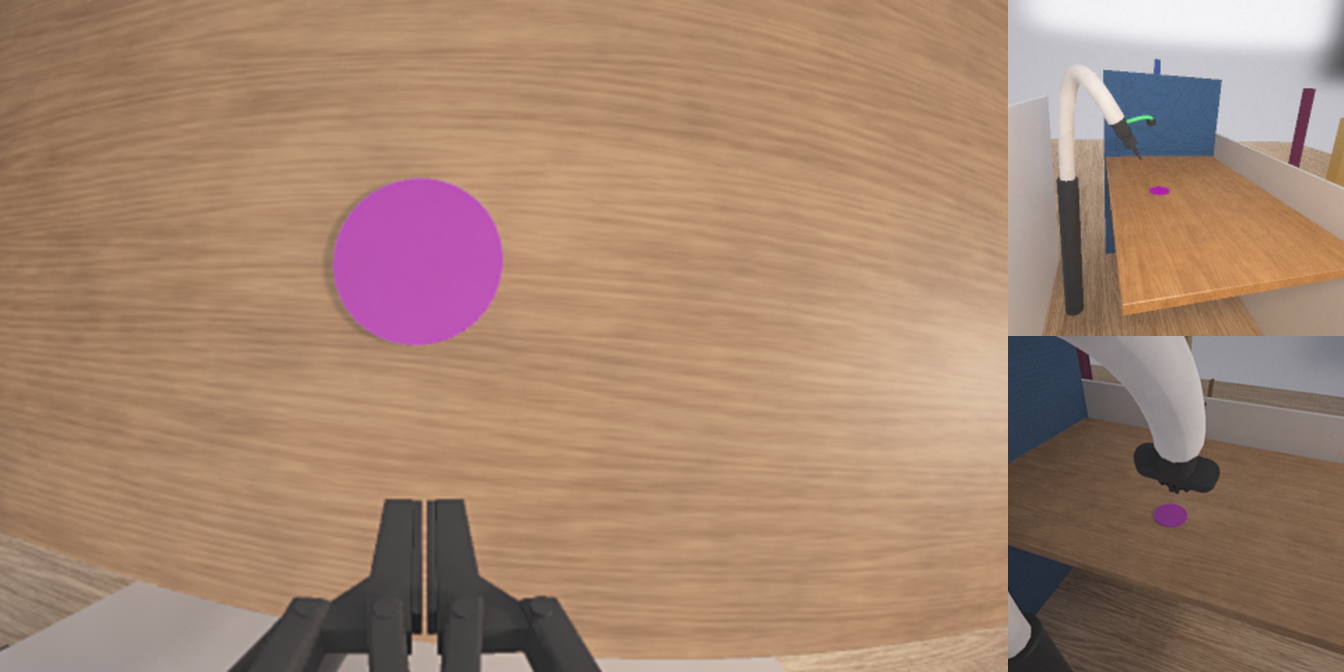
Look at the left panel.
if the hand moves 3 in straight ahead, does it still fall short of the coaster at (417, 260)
yes

